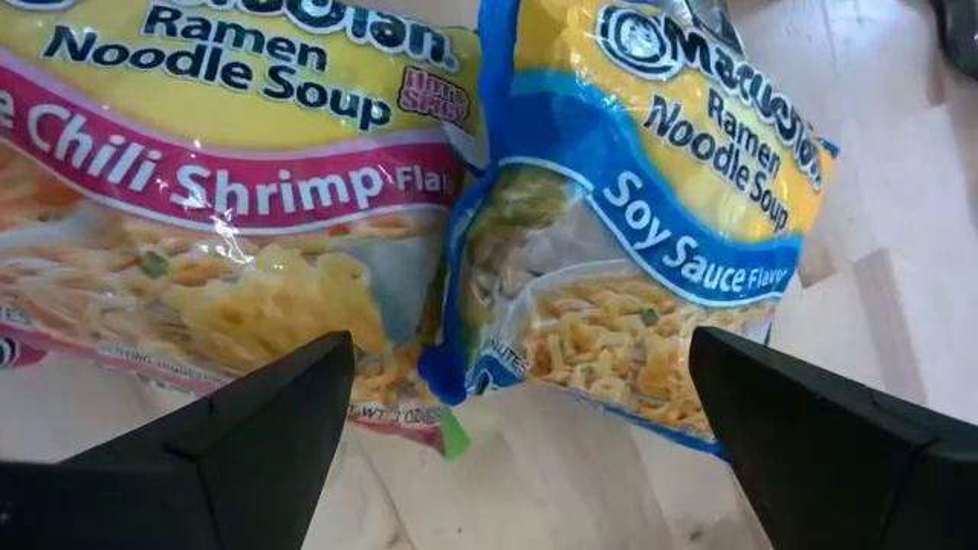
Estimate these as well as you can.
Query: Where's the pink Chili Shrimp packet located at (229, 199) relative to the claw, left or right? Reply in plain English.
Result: To bring the tool in line with the pink Chili Shrimp packet located at (229, 199), nudge it left.
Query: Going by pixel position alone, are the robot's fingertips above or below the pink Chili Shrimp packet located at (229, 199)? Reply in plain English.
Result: In the picture, the robot's fingertips are below the pink Chili Shrimp packet located at (229, 199).
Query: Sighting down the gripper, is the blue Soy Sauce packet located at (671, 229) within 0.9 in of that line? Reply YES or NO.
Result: NO
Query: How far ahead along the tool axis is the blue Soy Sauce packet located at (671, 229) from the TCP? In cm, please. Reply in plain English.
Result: The gripper's remaining advance to be level with the blue Soy Sauce packet located at (671, 229) is 2.3 cm.
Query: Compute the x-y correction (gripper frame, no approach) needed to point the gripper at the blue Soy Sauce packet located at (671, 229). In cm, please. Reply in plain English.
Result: The in-plane displacement from the gripper axis to the blue Soy Sauce packet located at (671, 229) amounts to 3.5 cm to the right and 2.2 cm up.
